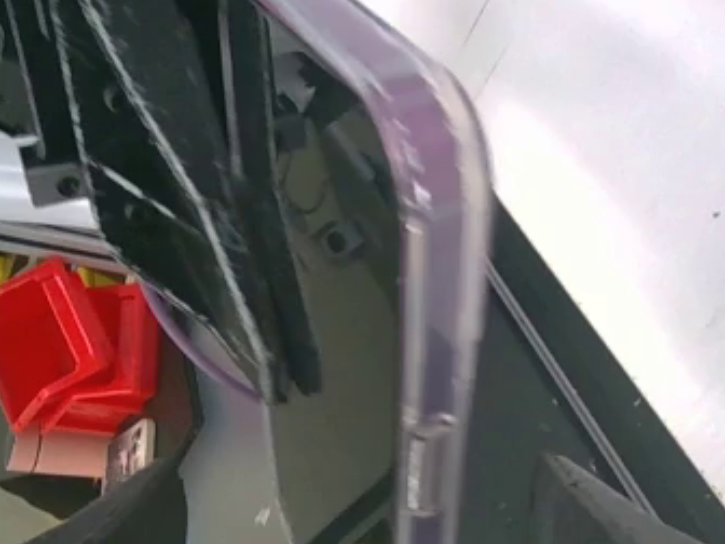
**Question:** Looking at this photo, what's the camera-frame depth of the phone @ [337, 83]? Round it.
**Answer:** 4 in.

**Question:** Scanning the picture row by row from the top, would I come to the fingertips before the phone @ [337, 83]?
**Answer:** No.

